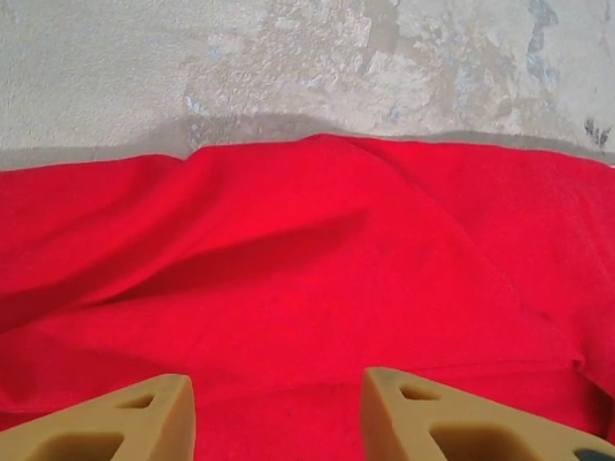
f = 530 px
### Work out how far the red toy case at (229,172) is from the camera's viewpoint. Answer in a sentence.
I don't see any red toy case in this image.

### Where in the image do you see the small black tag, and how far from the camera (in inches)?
I don't see a small black tag.

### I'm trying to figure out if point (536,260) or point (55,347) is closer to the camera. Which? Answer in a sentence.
It's point (55,347).

